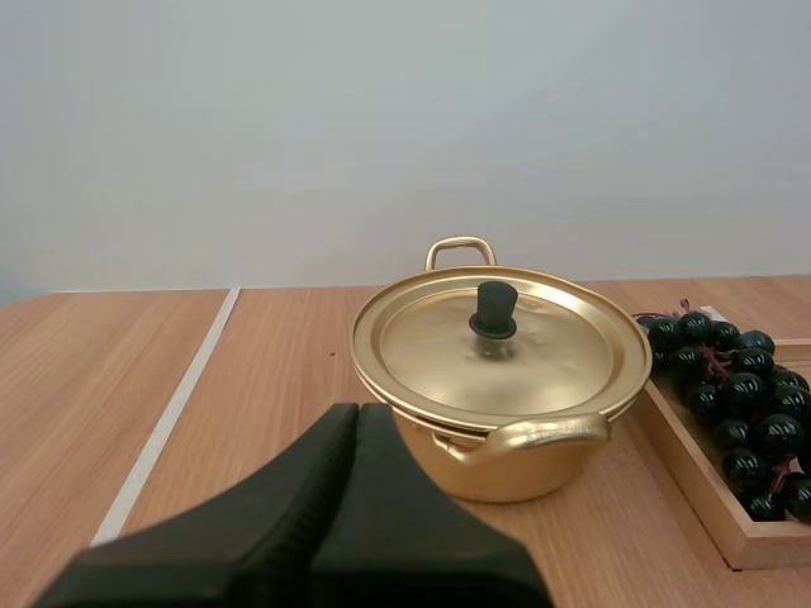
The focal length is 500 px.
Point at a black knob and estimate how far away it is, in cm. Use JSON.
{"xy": [494, 322], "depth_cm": 27.5}
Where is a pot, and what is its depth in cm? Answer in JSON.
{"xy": [504, 367], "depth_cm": 25.5}
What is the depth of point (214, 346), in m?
0.403
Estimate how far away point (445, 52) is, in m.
0.388
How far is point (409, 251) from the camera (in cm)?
47.6
